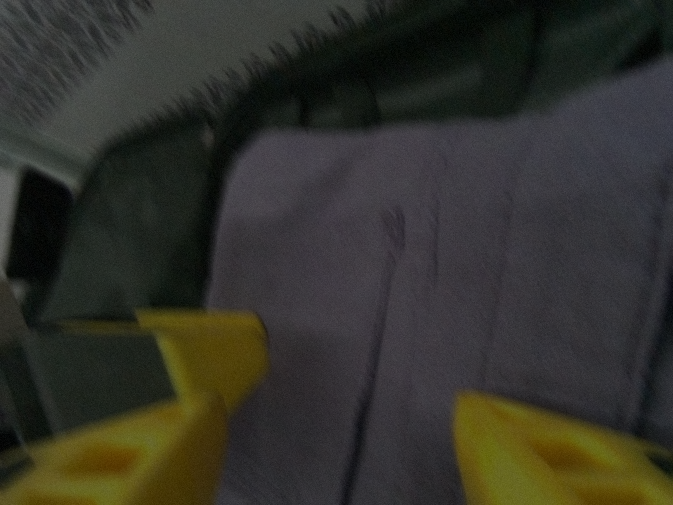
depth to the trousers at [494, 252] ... 101 mm
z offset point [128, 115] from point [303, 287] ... 261 mm
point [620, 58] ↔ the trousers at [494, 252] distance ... 109 mm
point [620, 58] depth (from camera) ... 150 mm
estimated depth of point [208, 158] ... 293 mm
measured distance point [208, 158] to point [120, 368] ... 206 mm
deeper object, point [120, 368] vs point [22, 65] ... Point [22, 65]
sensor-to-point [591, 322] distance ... 82 mm
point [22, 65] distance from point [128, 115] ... 99 mm
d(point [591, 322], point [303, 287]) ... 122 mm
